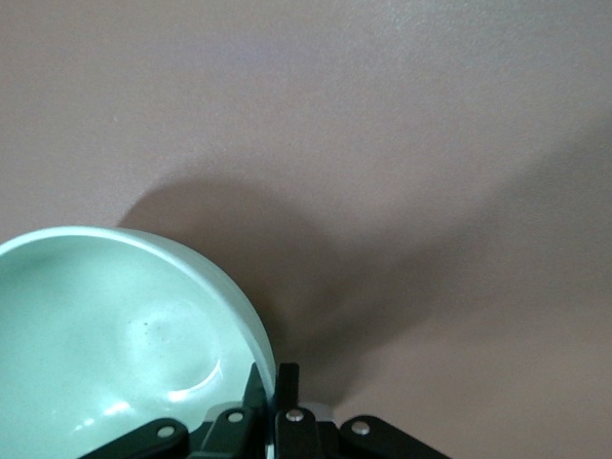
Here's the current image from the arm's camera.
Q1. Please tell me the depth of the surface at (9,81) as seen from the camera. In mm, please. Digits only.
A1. 178

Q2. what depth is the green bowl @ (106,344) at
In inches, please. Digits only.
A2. 7.2

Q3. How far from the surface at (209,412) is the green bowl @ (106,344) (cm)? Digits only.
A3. 5.8

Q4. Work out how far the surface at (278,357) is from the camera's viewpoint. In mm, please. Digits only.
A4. 190

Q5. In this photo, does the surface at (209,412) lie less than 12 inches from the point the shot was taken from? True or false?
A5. true

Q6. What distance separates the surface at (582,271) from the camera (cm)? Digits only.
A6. 15.9

